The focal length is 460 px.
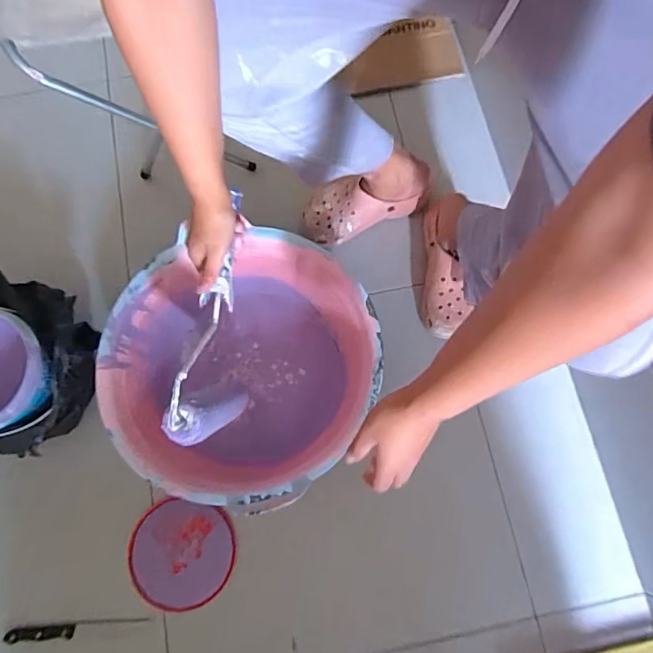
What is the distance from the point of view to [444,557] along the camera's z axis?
915 mm

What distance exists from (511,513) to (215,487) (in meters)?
0.508

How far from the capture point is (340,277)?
0.718m

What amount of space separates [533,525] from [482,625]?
0.209 metres

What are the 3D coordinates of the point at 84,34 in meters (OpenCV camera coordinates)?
(-0.356, -0.429, 0.673)

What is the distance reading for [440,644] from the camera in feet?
2.726

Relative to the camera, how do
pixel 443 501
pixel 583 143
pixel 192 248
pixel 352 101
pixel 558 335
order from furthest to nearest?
pixel 443 501, pixel 352 101, pixel 192 248, pixel 583 143, pixel 558 335

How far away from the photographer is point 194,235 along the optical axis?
0.568 metres

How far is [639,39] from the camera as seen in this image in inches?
12.73

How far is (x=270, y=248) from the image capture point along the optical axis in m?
0.752

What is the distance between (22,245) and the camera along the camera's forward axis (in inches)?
39.58

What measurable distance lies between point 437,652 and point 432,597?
88 millimetres

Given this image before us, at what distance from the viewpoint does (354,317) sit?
736 millimetres

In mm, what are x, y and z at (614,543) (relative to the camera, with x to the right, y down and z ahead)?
(480, 362, 763)

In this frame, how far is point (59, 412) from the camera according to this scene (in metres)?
0.709

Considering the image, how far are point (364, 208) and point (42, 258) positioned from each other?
28.42 inches

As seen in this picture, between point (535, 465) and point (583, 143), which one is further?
point (535, 465)

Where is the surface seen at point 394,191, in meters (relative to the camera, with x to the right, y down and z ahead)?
(0.120, -0.238, 0.806)

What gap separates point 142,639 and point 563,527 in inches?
40.01

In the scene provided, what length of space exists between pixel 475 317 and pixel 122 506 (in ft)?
2.449

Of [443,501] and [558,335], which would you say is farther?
[443,501]

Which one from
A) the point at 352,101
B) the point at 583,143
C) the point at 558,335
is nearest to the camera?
the point at 558,335
